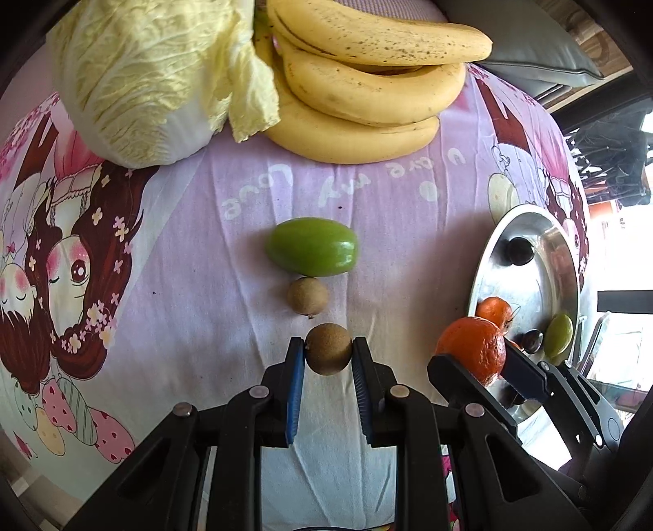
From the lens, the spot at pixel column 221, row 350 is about 20 centimetres away.
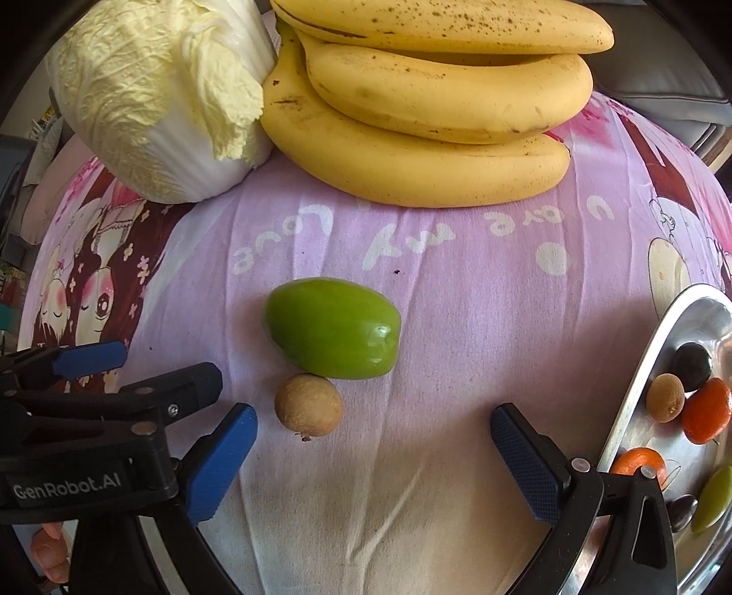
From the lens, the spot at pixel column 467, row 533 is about 9 centimetres away.
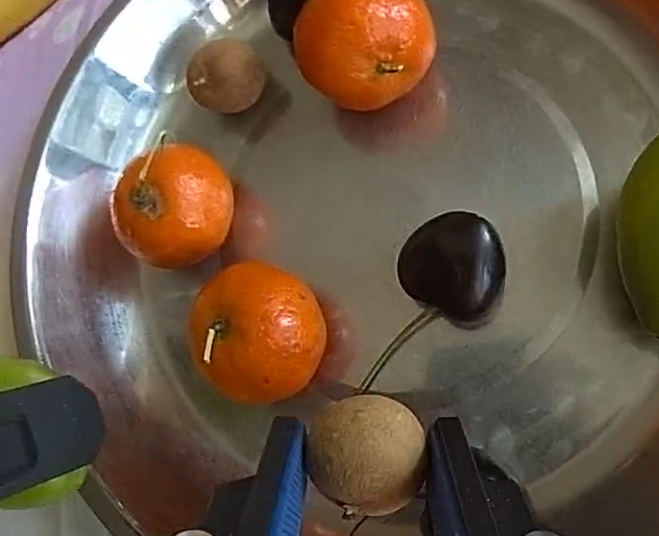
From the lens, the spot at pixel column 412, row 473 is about 11 centimetres away.
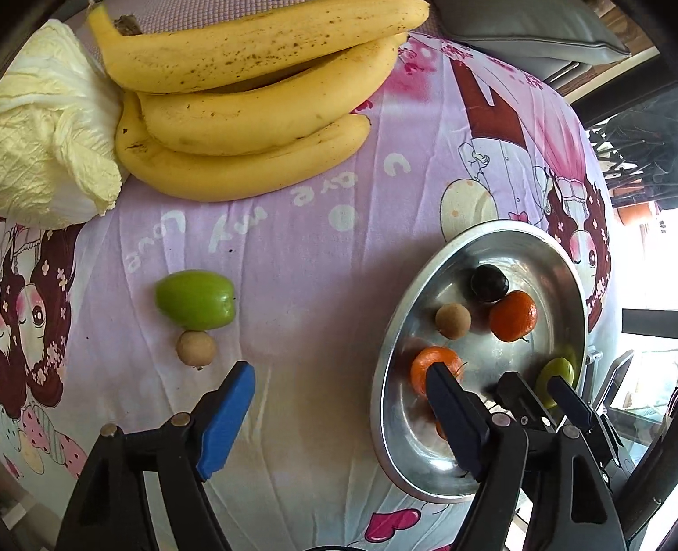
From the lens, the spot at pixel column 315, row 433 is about 20 centimetres away.
